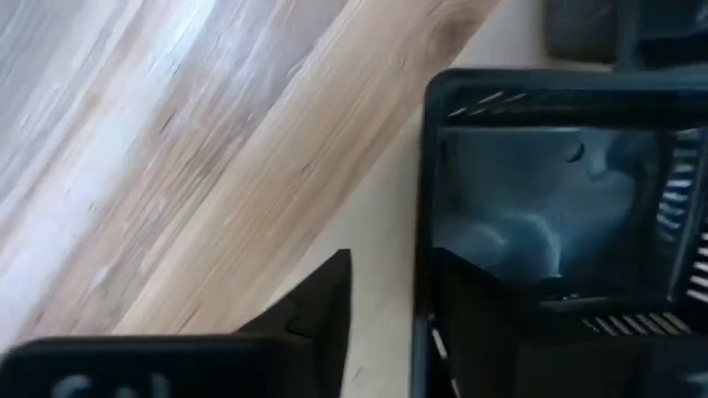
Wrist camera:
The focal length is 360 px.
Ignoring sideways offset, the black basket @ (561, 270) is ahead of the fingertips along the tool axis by 3.7 cm.
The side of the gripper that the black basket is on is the right.
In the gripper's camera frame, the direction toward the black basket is down.
